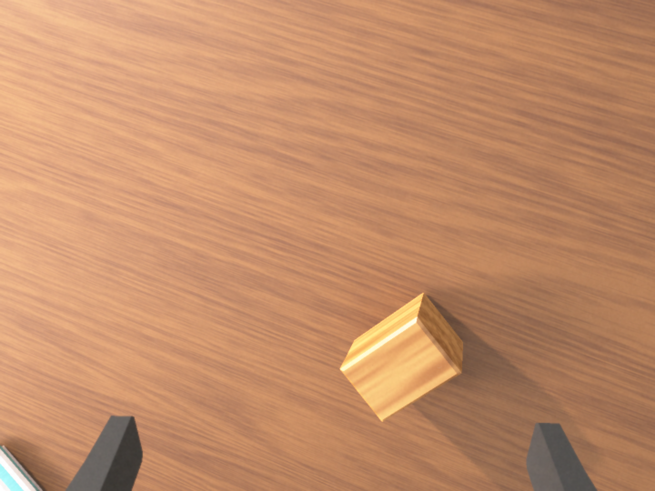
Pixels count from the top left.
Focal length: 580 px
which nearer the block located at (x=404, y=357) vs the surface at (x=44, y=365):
block located at (x=404, y=357)
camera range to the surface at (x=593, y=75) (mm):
237
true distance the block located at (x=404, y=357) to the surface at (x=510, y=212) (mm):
80
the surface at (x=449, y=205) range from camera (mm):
263
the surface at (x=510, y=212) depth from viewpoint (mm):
257
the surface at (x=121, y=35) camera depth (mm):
283
